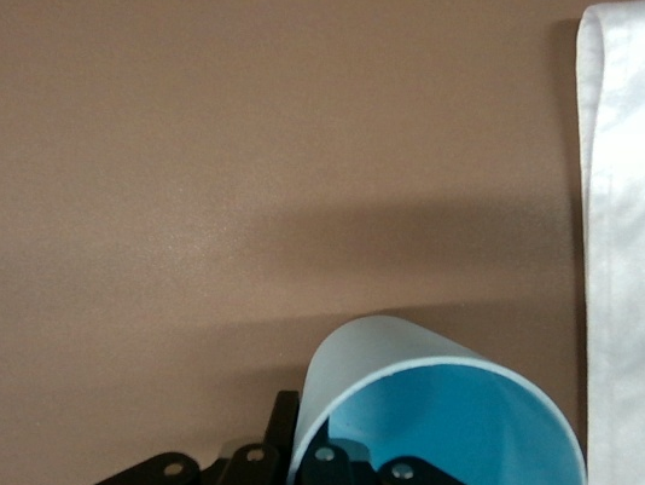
What depth does the camera see pixel (245, 34) at?
A: 20.2 cm
B: 38.6 cm
Answer: A: 20.2 cm
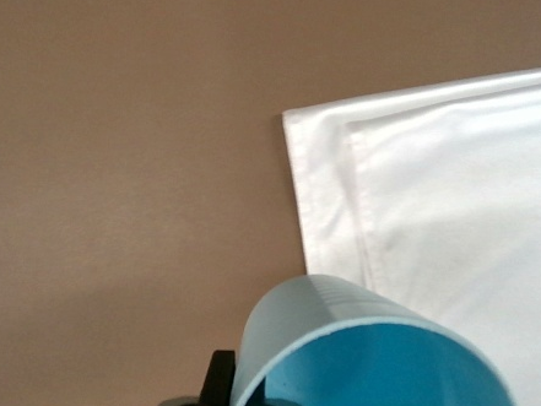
What depth does the camera see the blue cup @ (373, 405) at?
A: 8.3 cm
B: 12.6 cm
C: 19.1 cm
Answer: C: 19.1 cm
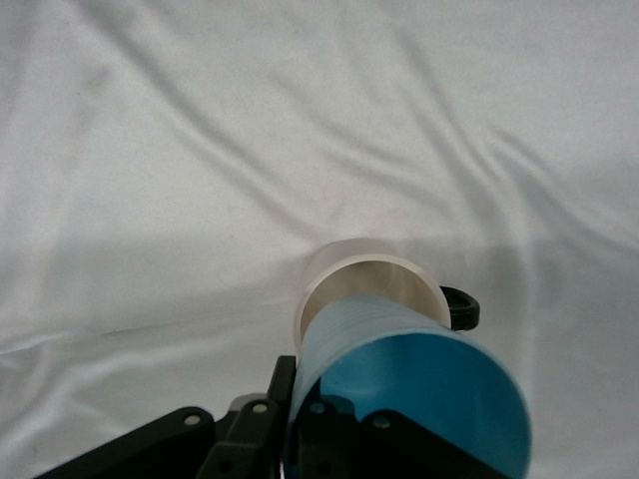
What depth does the camera see the blue cup @ (419, 390) at?
A: 18.8 cm
B: 8.6 cm
Answer: A: 18.8 cm
